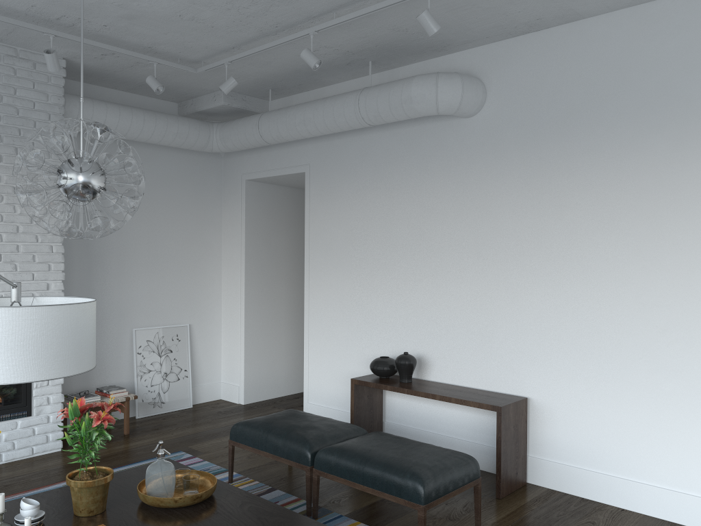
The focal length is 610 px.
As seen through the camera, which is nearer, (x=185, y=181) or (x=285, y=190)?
(x=185, y=181)

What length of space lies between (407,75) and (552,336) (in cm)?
244

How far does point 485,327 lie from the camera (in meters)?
4.60

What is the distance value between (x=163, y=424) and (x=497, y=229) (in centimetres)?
362

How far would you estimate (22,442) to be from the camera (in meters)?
4.76

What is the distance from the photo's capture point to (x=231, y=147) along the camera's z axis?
6.15 metres

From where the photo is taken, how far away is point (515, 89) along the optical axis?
4429 millimetres

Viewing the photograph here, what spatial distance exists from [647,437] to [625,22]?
2.65 m

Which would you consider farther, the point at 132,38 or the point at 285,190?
the point at 285,190

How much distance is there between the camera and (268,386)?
22.5 ft

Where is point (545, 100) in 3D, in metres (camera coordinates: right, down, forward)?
(1.38, -1.15, 4.28)

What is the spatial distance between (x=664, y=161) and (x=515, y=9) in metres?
1.35

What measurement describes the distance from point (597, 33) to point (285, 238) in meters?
4.03

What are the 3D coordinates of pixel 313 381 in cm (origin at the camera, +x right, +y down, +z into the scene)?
(-35, 114, 586)

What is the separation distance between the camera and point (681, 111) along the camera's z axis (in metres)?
3.69

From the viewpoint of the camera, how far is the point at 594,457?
4.05 meters

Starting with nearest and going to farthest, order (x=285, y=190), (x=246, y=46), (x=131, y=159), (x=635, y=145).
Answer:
1. (x=131, y=159)
2. (x=635, y=145)
3. (x=246, y=46)
4. (x=285, y=190)

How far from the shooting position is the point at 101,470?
294 cm

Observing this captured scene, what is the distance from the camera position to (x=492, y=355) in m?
4.56

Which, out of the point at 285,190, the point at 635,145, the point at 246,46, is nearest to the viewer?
the point at 635,145

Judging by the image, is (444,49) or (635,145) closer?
(635,145)

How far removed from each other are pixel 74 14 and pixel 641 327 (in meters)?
4.25

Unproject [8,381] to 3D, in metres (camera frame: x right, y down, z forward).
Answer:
(-0.88, 0.31, 1.57)
